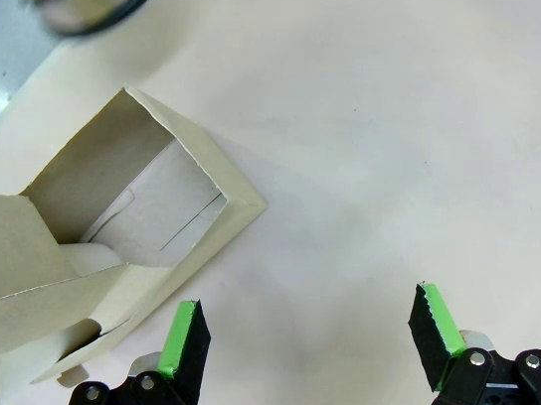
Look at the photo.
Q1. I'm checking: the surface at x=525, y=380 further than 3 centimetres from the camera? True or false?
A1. True

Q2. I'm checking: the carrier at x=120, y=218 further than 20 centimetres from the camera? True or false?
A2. True

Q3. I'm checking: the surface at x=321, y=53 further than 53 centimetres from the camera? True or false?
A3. False

